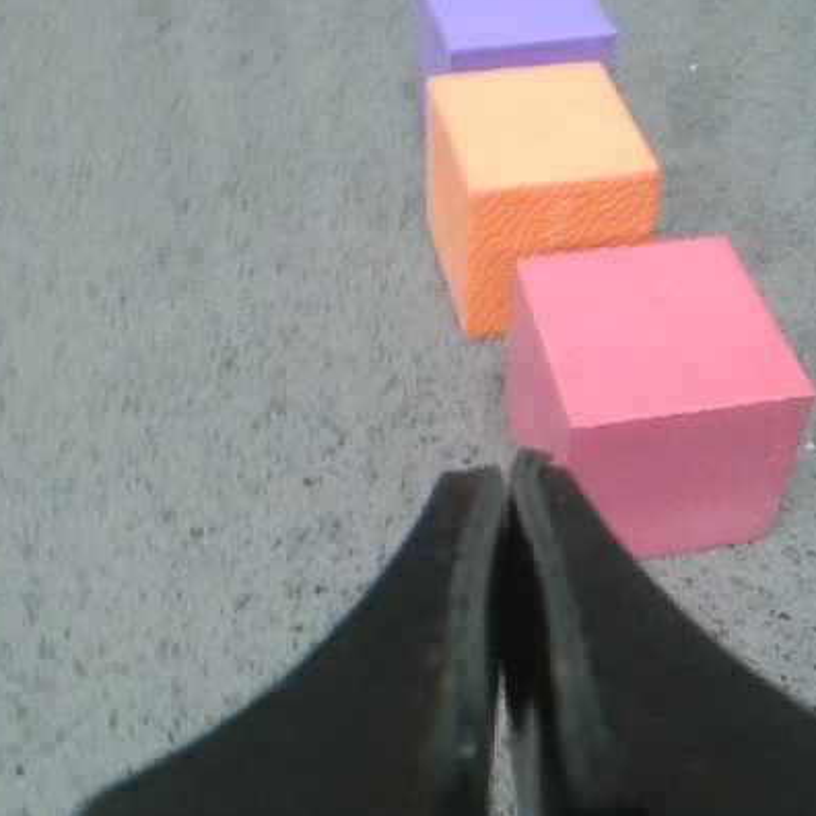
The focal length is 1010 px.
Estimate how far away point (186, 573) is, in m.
0.261
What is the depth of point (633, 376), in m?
0.236
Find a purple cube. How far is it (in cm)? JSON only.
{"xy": [514, 13], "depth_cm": 36.5}
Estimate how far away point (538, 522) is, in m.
0.103
